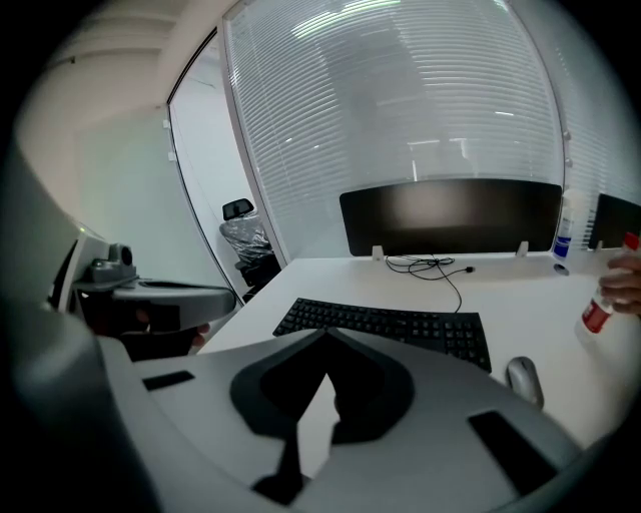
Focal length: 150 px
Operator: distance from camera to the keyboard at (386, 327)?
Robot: 275 mm
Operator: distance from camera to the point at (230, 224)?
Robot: 1379 mm
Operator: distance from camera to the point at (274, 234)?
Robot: 732 mm
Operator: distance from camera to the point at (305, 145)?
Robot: 483 mm
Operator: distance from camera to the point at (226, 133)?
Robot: 1455 mm
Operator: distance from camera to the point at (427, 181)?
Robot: 355 mm
